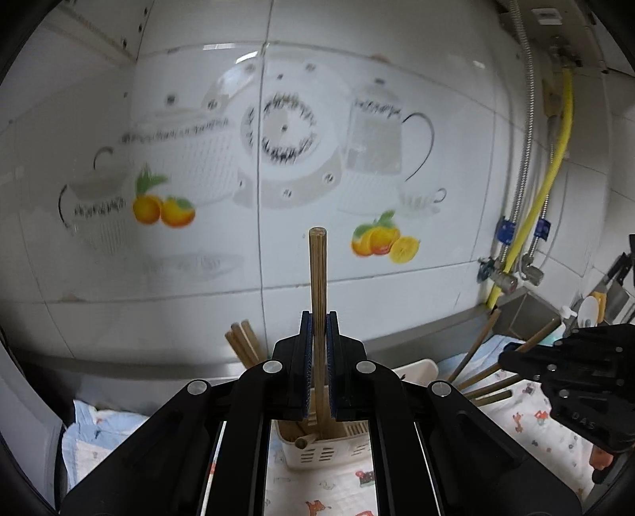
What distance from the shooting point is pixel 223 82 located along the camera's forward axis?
16.0 centimetres

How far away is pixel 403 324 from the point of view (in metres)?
0.36

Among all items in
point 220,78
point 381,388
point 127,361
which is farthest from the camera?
point 127,361

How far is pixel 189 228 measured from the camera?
20.6 cm

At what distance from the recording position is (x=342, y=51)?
0.17 metres

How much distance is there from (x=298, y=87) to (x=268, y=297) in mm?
219

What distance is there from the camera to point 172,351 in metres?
0.26

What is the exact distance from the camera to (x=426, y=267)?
0.33 metres

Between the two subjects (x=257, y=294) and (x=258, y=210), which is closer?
(x=258, y=210)

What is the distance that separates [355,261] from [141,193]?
24.1cm

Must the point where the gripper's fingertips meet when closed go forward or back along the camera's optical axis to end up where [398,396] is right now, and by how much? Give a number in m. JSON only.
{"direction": "back", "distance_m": 0.068}

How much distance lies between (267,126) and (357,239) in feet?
0.50

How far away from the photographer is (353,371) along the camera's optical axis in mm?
77

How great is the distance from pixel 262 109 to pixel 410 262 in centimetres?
25.3

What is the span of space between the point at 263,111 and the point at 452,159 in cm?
23.4

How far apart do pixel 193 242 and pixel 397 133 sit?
0.24 meters

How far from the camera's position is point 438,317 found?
391 mm

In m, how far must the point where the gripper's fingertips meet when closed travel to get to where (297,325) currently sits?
0.17

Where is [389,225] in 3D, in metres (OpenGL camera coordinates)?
(0.080, 0.036, -0.274)

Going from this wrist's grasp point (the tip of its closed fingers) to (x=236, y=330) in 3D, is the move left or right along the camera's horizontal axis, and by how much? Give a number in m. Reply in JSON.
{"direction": "left", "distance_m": 0.068}

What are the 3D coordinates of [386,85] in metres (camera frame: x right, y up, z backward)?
(0.069, 0.177, -0.202)

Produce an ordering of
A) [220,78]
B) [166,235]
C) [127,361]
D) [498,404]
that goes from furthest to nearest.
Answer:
[498,404]
[127,361]
[166,235]
[220,78]

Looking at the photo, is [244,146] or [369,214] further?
[369,214]

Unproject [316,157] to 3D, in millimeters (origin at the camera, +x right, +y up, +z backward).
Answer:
(-4, 93, -217)

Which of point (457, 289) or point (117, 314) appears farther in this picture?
point (457, 289)

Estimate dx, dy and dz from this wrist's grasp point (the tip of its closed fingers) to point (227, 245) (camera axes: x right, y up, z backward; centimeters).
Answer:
(-9.0, 4.6, -9.6)

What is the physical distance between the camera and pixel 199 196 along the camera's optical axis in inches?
7.80
